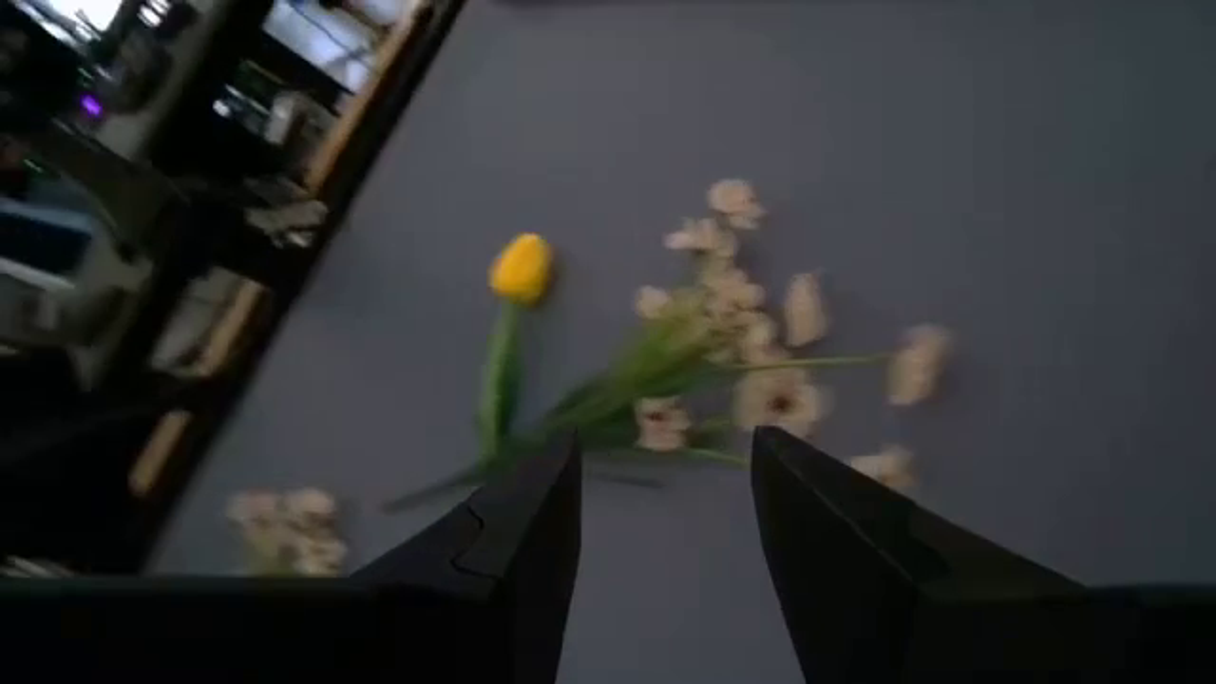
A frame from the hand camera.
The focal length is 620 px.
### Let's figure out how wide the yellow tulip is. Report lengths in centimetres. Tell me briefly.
In reality, the yellow tulip is 3.5 centimetres wide.

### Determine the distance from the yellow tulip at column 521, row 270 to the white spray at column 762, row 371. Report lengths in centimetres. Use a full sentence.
The straight-line distance between the yellow tulip and the white spray is 18.0 centimetres.

